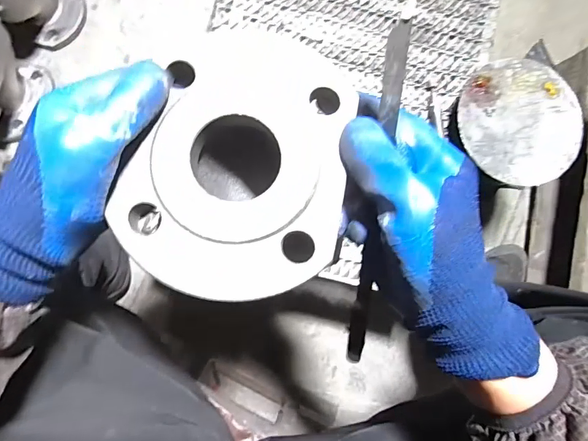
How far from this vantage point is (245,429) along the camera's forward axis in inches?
17.74

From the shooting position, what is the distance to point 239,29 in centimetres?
53.8

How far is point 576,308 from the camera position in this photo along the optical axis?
342 mm

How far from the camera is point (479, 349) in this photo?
0.20 meters

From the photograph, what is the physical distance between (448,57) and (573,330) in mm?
400

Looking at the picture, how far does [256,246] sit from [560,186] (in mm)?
696

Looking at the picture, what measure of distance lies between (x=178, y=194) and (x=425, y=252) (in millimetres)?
137

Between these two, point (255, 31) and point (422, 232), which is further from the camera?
point (255, 31)

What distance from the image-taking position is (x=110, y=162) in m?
0.21

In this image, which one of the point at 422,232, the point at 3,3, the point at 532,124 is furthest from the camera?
the point at 3,3

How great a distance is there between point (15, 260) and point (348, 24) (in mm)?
496

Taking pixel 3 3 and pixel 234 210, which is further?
pixel 3 3

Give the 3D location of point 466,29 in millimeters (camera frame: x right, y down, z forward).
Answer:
(245, -271, 549)

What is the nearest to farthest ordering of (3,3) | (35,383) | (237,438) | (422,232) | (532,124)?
1. (422,232)
2. (35,383)
3. (237,438)
4. (532,124)
5. (3,3)

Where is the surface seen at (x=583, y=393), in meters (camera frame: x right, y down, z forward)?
(0.155, 0.092, 0.210)

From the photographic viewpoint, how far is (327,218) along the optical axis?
0.23 meters

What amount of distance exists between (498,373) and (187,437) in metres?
0.27

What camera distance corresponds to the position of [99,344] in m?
0.33

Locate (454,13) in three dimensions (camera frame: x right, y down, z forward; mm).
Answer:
(228, -295, 552)

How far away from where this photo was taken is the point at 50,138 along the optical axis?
0.20m

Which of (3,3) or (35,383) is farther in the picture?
(3,3)

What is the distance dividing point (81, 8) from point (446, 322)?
0.80 meters

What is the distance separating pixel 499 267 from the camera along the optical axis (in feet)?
2.33
